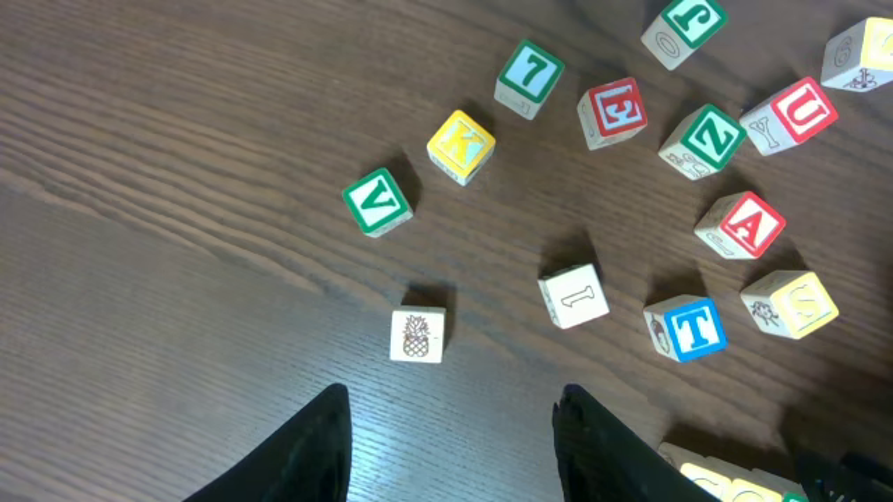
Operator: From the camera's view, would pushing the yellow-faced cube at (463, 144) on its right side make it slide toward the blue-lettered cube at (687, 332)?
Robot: No.
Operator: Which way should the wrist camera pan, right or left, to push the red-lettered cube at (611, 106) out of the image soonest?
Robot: Left.
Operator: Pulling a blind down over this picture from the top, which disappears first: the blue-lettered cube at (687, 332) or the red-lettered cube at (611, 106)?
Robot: The red-lettered cube.
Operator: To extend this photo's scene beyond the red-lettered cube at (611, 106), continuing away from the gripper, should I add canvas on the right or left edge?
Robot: Right.
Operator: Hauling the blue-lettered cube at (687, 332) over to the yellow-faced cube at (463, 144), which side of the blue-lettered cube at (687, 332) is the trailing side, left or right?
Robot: Right.
